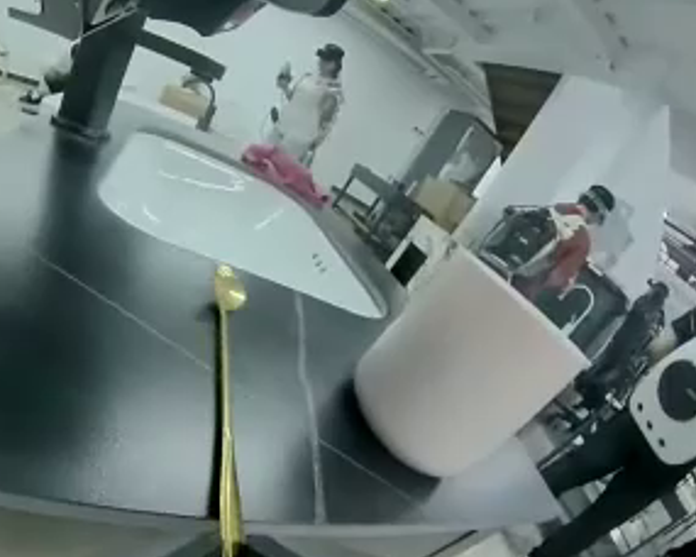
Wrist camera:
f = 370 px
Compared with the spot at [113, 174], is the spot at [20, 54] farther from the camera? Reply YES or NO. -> YES
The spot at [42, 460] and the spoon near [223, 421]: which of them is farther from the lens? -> Probably the spoon near [223, 421].
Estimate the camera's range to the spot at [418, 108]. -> 465.4 cm, roughly.
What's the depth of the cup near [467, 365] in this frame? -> 15.6 cm.
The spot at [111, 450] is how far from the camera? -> That's 8.5 cm.
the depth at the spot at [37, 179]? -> Approximately 18.5 cm.
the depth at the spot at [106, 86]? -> 29.9 cm.
